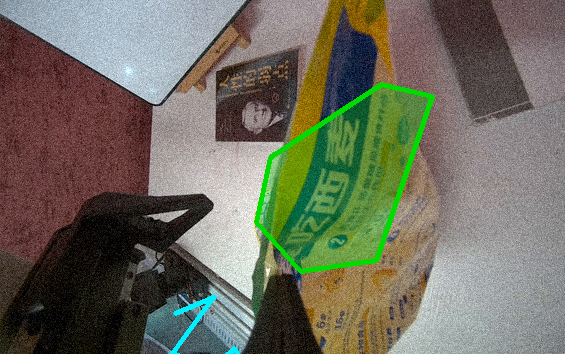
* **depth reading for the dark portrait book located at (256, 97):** 387 mm
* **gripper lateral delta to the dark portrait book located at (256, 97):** 47 mm left
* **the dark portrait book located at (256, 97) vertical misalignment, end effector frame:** 38 mm up
